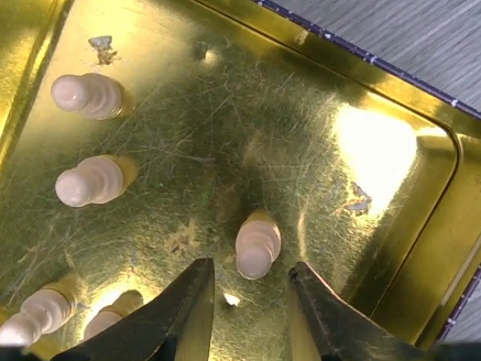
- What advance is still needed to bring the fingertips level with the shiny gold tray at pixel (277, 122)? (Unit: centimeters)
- 5 cm.
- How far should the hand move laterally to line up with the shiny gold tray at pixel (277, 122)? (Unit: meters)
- 0.01 m to the right.
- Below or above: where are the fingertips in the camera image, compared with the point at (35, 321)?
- Above.
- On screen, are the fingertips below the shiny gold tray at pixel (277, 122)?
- Yes.
